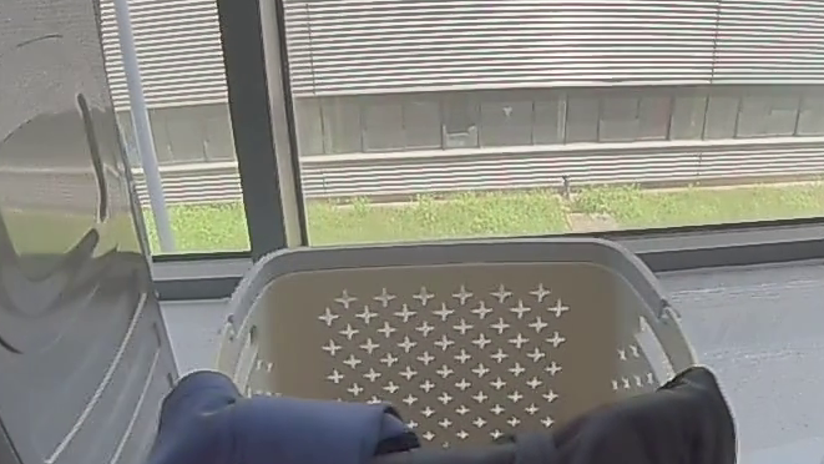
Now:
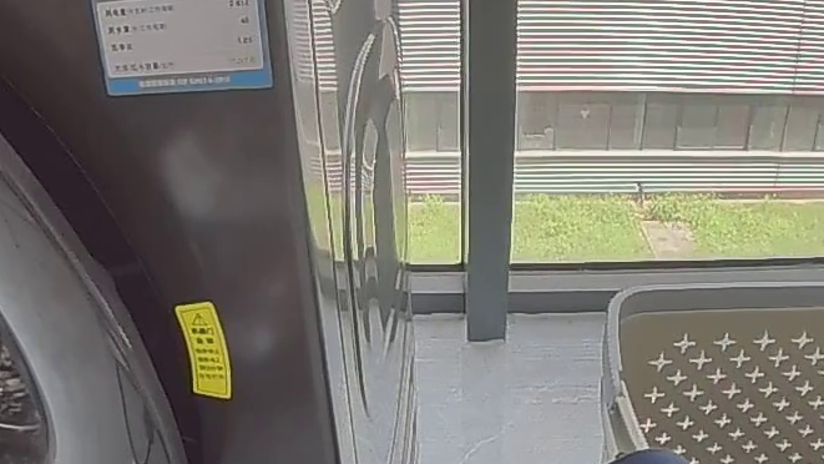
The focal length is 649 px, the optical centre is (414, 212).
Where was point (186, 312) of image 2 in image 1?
out of view
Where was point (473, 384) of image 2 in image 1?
hidden
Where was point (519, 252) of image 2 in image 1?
[320, 236]
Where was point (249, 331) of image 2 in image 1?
out of view
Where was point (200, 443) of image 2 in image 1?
out of view
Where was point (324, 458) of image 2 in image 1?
out of view
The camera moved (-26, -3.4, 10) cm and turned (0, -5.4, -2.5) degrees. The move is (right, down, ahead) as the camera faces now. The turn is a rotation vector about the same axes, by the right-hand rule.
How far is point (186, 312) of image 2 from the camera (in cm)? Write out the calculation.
In image 1: out of view, so can't triangulate
Depth by eye ≈ 27.7 cm
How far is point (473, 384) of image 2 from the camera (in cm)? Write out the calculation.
In image 1: hidden, so can't triangulate
Depth by eye ≈ 96.8 cm
